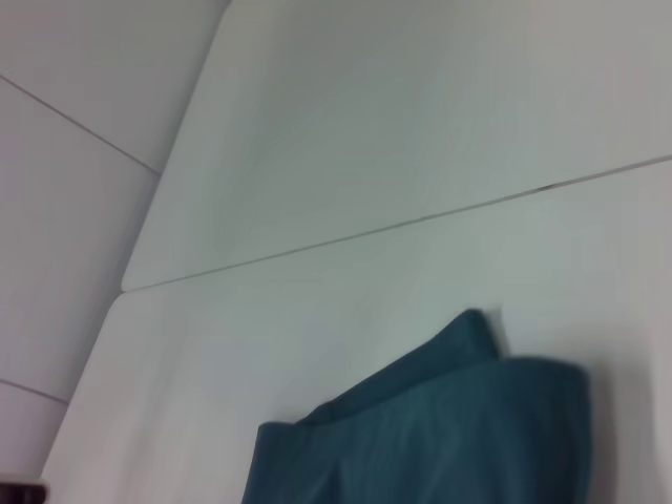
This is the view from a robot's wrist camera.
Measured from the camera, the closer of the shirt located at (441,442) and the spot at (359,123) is the shirt located at (441,442).
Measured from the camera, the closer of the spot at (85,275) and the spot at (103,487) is the spot at (103,487).
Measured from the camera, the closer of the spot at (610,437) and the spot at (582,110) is the spot at (610,437).
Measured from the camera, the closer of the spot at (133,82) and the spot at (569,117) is the spot at (569,117).
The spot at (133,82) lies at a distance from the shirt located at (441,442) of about 0.885 metres.
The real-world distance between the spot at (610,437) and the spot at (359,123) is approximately 0.441 metres.
